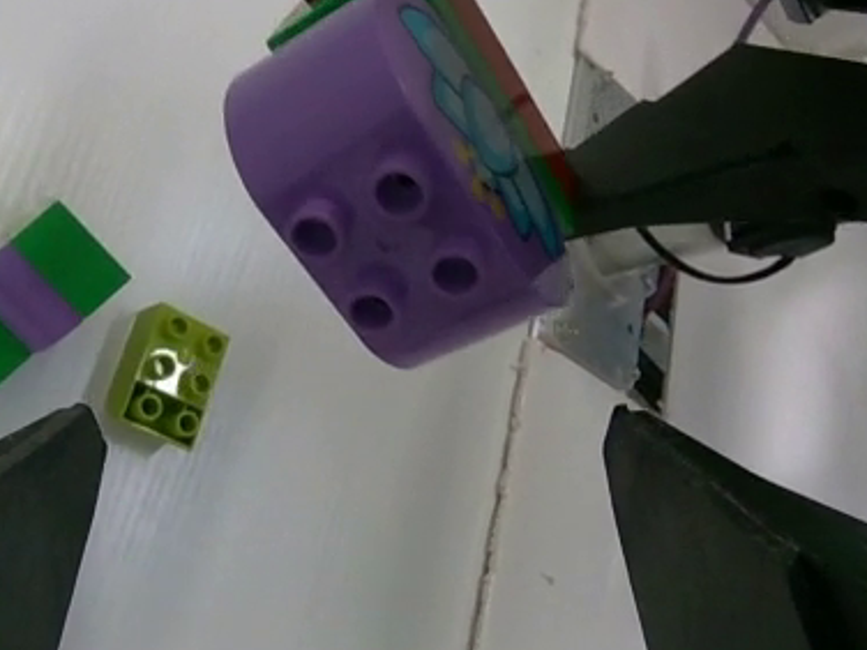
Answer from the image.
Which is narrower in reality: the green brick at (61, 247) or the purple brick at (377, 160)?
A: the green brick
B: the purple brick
A
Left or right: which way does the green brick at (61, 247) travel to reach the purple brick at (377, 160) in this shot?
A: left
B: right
B
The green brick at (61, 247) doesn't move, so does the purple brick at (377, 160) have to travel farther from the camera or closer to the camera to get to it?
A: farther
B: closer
A
